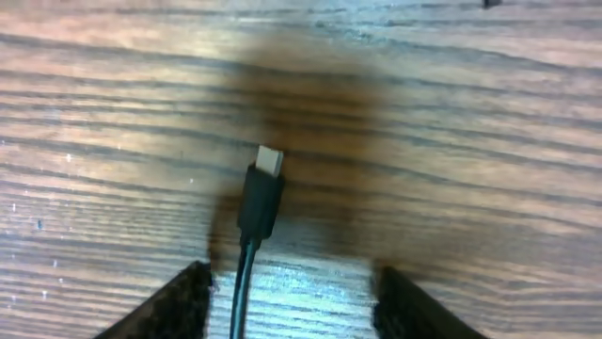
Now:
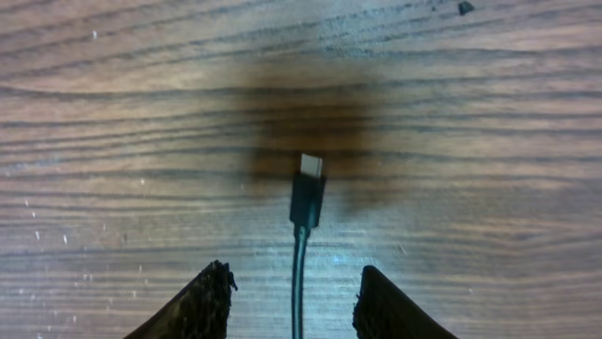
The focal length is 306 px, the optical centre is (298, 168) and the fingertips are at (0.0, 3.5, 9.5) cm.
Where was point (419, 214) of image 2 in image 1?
[400, 242]
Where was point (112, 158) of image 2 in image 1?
[32, 123]
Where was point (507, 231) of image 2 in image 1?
[500, 276]
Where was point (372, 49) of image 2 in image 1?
[371, 34]
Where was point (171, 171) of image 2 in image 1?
[107, 150]
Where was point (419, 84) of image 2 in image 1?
[422, 85]
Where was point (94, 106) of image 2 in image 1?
[14, 53]
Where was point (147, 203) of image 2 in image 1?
[71, 185]
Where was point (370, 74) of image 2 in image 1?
[364, 65]
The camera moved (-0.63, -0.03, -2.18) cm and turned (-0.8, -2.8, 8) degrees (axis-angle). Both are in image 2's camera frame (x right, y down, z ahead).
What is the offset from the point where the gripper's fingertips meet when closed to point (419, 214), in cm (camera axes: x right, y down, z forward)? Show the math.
Match in image 1: (400, 242)
Lens distortion: small
With the camera's turn undone = (400, 242) rotated by (0.8, 2.8, -8) degrees = (426, 223)
Shift in y = 223 - 214 = 9 px, too small to triangulate
Depth by eye ~ 11.9 cm
Right of the camera = (x - centre x) * depth / focal length = (419 - 298) * 11.9 / 306 = 4.7 cm
Down from the camera = (y - centre y) * depth / focal length = (214 - 168) * 11.9 / 306 = 1.8 cm
Offset = (right, down, depth) - fingertips = (4.7, 1.8, 11.9) - (0.0, 3.5, 9.5) = (4.7, -1.7, 2.4) cm
Between the fingers? no
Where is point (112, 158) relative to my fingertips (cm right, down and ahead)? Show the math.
Match in image 1: (32, 123)
Lens distortion: small
With the camera's turn undone = (32, 123) rotated by (0.8, 2.8, -8) degrees = (53, 156)
Shift in x = 53 - 112 = -59 px
Pixels from centre = 53 - 298 = -245 px
Depth = (focal length * move right - pixels from centre * move ahead) / shift = (306 * (-0.63) - (-245) * (-2.18)) / (-59) = (-192.78 - 534.1) / (-59) = -726.88 / (-59) = 12.3 cm
Right of the camera = (x - centre x) * depth / focal length = (112 - 298) * 12.3 / 306 = -7.5 cm
Down from the camera = (y - centre y) * depth / focal length = (158 - 168) * 12.3 / 306 = -0.4 cm
Offset = (right, down, depth) - fingertips = (-7.5, -0.4, 12.3) - (0.0, 3.5, 9.5) = (-7.5, -3.9, 2.8) cm
Between the fingers? no
